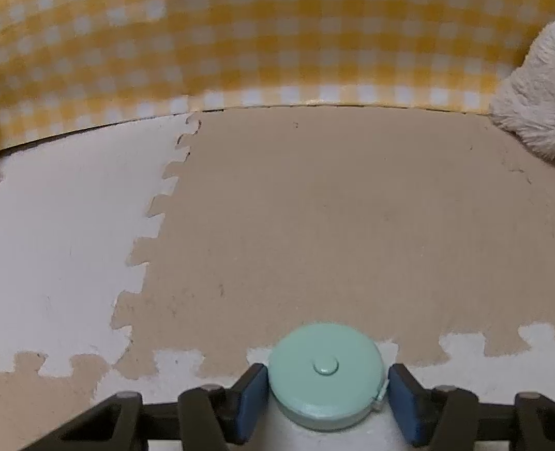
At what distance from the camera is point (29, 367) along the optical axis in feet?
0.60

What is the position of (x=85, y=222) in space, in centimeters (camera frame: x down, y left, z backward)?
(-0.7, 15.2, -27.9)

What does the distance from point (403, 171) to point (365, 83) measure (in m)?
0.14

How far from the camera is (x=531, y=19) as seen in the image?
11.64 inches

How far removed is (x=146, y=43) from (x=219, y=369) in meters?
0.32

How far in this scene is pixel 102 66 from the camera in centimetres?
35.7

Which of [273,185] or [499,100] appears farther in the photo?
[499,100]

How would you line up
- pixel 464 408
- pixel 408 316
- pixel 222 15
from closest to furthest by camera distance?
pixel 464 408, pixel 408 316, pixel 222 15

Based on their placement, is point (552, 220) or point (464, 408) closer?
point (464, 408)

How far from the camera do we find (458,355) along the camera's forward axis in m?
0.17

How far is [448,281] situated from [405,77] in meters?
0.26

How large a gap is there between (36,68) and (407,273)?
429 mm

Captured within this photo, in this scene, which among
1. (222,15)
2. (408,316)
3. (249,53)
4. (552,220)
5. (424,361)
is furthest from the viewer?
(249,53)

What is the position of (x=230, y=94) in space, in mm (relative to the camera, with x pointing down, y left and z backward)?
(-140, 53, -395)

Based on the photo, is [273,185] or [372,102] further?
[372,102]

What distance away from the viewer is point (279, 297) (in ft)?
0.68

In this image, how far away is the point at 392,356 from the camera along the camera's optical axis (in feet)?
0.56

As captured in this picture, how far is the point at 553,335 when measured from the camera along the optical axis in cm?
16.7

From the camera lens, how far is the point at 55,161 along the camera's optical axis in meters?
0.37

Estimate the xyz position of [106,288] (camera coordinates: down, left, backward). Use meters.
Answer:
(0.036, 0.108, -0.224)

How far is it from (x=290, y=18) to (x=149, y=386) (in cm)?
32.3

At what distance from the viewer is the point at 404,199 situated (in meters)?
0.26

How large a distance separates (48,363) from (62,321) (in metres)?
0.03
